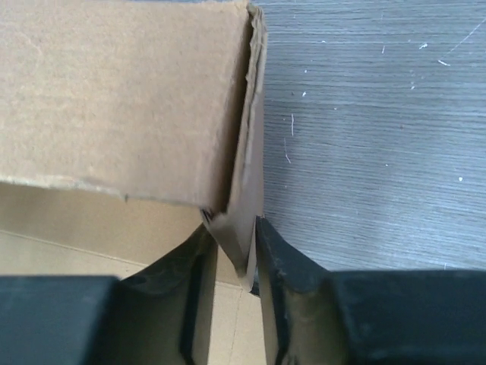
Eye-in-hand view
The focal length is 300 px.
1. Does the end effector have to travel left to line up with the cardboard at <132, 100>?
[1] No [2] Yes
2
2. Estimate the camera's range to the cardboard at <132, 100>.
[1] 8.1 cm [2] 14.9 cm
1
